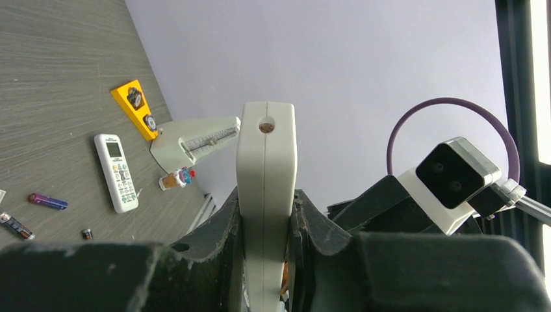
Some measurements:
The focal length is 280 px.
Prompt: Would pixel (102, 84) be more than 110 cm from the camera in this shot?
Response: No.

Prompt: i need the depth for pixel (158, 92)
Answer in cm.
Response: Relative to the camera, pixel (158, 92) sits at a depth of 74.3 cm.

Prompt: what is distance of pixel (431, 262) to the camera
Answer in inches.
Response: The distance from the camera to pixel (431, 262) is 1.3 in.

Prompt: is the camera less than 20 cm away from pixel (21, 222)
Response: No.

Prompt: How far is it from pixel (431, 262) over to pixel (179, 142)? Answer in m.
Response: The 3D distance between pixel (431, 262) and pixel (179, 142) comes to 0.637 m.

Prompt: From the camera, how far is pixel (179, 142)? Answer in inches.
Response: In this image, the depth of pixel (179, 142) is roughly 24.6 in.

